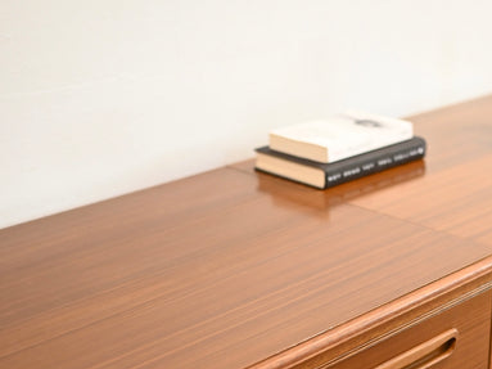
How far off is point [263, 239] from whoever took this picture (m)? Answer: 1.69 m.
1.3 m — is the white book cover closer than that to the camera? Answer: No.
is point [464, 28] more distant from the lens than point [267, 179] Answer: Yes.
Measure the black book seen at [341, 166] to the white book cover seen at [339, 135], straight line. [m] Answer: 0.06 m.
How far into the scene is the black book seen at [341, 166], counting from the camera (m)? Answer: 1.84 m.
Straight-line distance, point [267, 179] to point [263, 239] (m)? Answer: 0.23 m.
